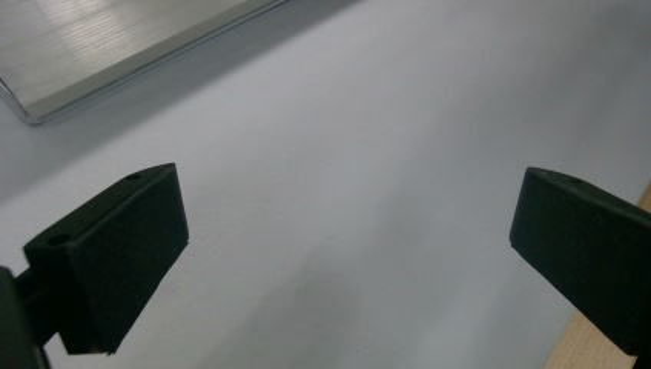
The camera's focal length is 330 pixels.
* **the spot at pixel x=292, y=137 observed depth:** 191 mm
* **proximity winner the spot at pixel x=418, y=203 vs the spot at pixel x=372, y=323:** the spot at pixel x=372, y=323
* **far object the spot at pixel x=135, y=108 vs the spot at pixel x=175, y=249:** the spot at pixel x=135, y=108
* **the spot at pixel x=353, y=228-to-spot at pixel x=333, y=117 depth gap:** 42 mm
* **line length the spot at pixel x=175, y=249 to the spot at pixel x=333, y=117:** 133 mm
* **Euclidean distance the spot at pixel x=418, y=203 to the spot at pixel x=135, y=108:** 175 mm
